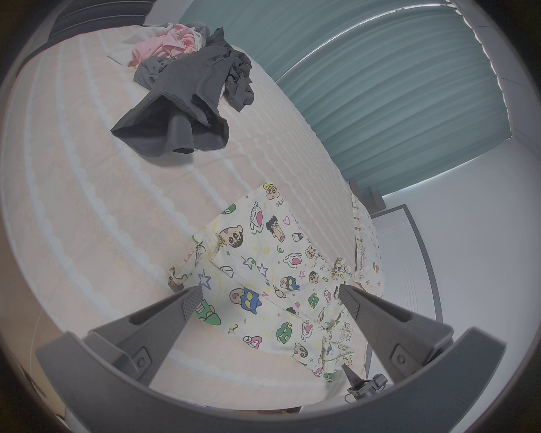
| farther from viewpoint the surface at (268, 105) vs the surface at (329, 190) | surface at (329, 190) |
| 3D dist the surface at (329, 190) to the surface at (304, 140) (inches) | 12.4 |
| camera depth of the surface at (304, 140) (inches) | 30.0 |
